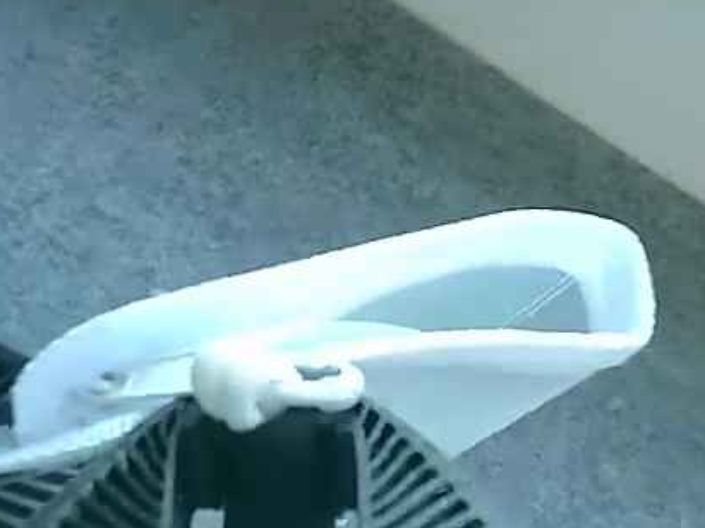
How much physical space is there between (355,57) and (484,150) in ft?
0.296

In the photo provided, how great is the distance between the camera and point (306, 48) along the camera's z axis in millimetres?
434

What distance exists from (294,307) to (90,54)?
309mm

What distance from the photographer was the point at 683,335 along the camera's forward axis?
400 millimetres

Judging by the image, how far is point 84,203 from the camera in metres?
0.349

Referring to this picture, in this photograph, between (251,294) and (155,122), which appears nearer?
(251,294)

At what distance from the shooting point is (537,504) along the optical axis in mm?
335

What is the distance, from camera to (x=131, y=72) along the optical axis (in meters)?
0.393

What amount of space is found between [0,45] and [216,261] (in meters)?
0.158

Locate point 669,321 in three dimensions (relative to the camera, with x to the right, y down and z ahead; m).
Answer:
(0.162, 0.029, 0.402)

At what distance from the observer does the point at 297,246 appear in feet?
1.208

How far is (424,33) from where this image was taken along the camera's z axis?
0.465 meters

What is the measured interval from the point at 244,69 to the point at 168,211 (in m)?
0.102

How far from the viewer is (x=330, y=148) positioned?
15.88 inches

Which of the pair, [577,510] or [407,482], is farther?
[577,510]

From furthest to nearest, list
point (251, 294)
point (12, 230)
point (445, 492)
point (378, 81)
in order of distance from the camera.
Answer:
point (378, 81), point (12, 230), point (251, 294), point (445, 492)

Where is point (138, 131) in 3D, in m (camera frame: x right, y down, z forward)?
(-0.105, -0.065, 0.376)
